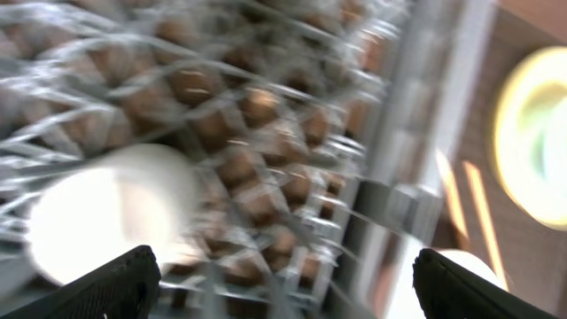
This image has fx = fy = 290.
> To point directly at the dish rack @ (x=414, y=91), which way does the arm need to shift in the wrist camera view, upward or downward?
up
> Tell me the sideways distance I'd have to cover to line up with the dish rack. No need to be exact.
right 4 in
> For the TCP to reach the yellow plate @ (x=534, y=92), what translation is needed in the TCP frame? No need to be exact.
right 11 in, up 0 in, forward 9 in
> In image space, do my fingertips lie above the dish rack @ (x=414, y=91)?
no
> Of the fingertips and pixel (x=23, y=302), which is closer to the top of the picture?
the fingertips
